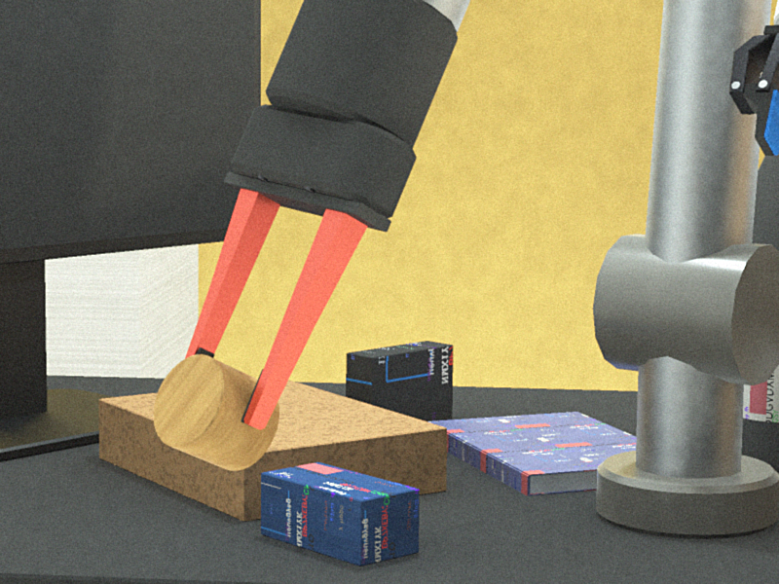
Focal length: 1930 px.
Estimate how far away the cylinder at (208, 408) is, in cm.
88.7
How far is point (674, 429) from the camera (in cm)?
126.3
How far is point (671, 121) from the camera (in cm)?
125.6
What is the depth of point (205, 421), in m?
0.87
